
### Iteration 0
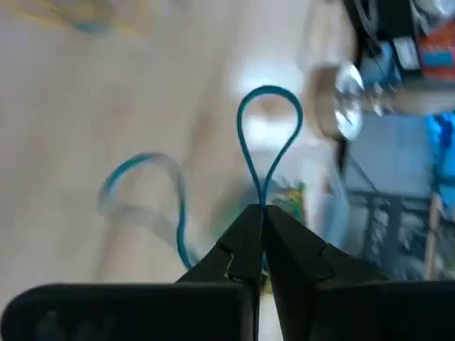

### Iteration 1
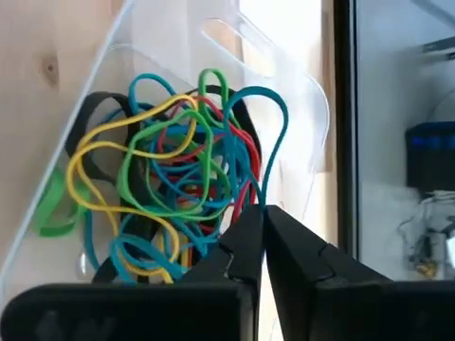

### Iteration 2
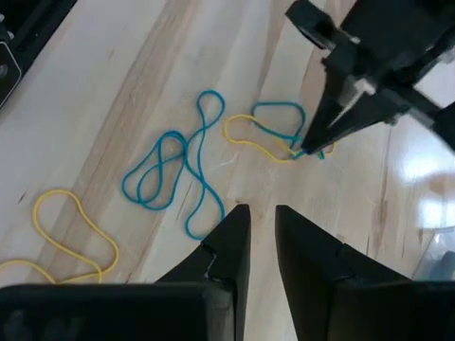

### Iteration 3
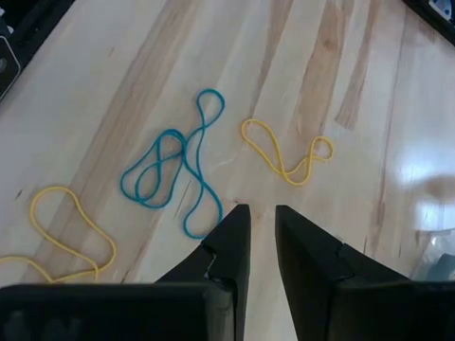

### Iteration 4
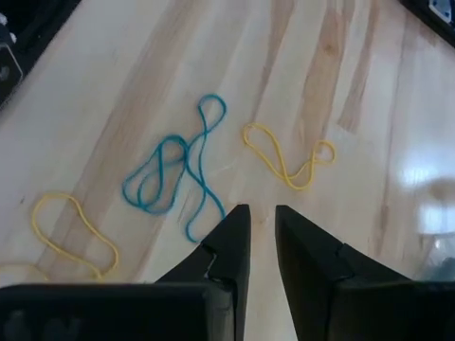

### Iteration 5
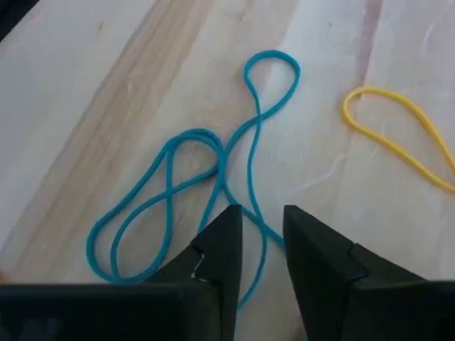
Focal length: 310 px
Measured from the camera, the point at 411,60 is 15.6 cm away.
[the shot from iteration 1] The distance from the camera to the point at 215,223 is 18.6 cm.
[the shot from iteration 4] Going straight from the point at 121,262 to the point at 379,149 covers 32.2 cm.
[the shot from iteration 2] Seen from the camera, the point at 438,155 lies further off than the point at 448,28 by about 23.2 cm.
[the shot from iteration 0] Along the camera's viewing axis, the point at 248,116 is 34.8 cm out.
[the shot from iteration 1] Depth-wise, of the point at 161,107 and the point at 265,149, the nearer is the point at 161,107.
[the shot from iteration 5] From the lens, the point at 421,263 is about 11.5 cm away.
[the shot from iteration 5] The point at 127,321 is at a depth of 3.5 cm.
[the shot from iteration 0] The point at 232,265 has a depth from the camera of 6.4 cm.
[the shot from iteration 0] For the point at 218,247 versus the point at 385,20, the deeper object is the point at 385,20.
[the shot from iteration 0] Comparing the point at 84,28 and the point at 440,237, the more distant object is the point at 440,237.
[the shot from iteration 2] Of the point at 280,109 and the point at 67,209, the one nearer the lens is the point at 67,209.
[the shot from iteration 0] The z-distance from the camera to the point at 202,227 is 30.3 cm.
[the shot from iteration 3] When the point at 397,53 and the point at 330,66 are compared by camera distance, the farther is the point at 397,53.
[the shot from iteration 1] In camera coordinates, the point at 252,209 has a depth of 10.0 cm.
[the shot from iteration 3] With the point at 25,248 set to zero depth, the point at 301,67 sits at 14.2 cm.
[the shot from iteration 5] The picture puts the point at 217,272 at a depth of 6.1 cm.
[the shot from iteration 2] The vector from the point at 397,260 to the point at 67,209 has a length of 34.3 cm.
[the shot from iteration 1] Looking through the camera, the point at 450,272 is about 267.2 cm away.
